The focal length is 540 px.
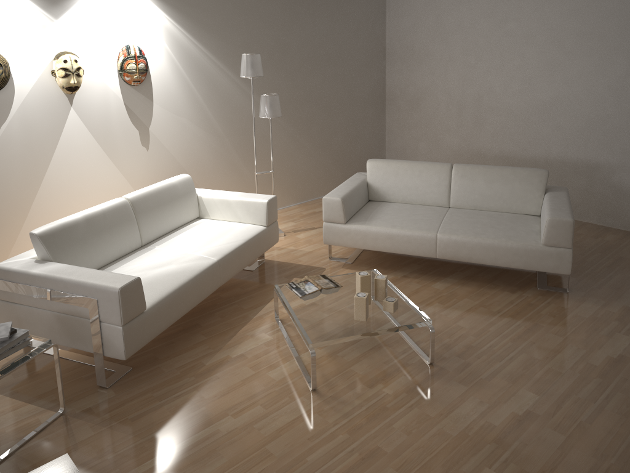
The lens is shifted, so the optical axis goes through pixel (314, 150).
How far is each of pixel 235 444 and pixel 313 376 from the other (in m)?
0.50

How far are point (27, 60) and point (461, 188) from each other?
136 inches

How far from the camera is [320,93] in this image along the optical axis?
19.7 feet

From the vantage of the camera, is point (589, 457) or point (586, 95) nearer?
point (589, 457)

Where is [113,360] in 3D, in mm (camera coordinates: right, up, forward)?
(-1138, -1187, 3043)

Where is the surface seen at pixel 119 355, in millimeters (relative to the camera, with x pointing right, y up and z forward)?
(-986, -1029, 2710)

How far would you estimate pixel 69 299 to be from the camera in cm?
276

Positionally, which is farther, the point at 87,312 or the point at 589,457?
the point at 87,312

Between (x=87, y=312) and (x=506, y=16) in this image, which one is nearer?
(x=87, y=312)

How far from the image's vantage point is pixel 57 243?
307cm

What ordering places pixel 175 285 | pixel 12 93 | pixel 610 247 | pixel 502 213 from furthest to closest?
pixel 610 247
pixel 502 213
pixel 12 93
pixel 175 285

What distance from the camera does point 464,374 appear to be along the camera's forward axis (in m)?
2.85

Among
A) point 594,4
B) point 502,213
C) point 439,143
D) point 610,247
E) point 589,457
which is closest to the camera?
point 589,457

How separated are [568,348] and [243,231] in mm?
2220

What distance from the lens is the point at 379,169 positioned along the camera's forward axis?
4636 mm

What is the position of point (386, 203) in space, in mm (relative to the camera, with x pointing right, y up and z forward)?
(608, -452, 4567)

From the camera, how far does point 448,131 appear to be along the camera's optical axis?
6176 mm

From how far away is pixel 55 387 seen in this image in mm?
2815

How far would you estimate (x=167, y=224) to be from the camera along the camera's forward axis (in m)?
3.93

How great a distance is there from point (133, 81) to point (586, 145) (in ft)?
13.6

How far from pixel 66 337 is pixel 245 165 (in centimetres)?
278

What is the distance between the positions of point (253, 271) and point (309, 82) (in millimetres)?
2403

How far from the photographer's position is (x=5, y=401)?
8.87 feet
